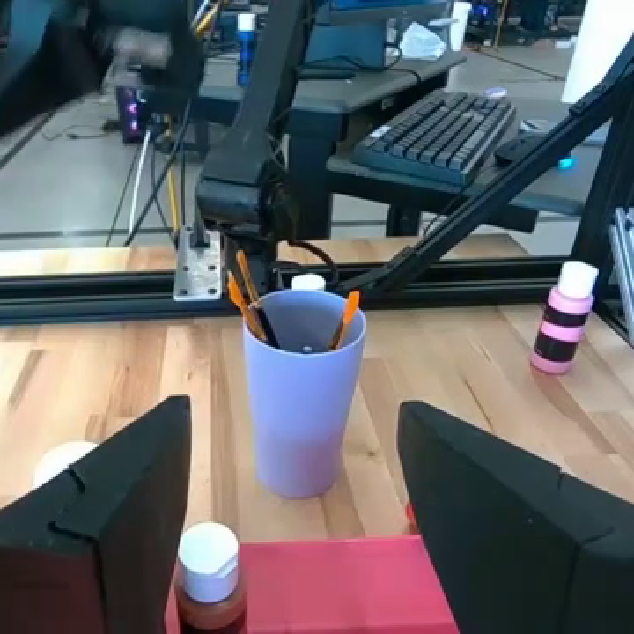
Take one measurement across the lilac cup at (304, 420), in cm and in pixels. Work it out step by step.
Actual span ~ 14.3 cm
Opposite edges: (304, 291), (304, 497)
Span in pixels = 497 - 291 = 206 px
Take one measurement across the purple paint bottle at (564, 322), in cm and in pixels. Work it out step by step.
Actual span ~ 10.1 cm
Opposite edges: (549, 371), (583, 262)
Span in pixels = sqrt((583 - 549)**2 + (371 - 262)**2) = 114 px
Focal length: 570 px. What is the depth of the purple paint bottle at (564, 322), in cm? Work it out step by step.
Distance from the camera = focal length * actual span / span in pixels = 570 * 10.1 / 114 = 50.5 cm
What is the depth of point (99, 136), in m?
4.303
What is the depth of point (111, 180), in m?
3.454
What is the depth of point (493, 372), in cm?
51.4
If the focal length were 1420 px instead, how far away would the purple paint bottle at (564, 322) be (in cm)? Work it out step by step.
Distance from the camera = focal length * actual span / span in pixels = 1420 * 10.1 / 114 = 125.8 cm
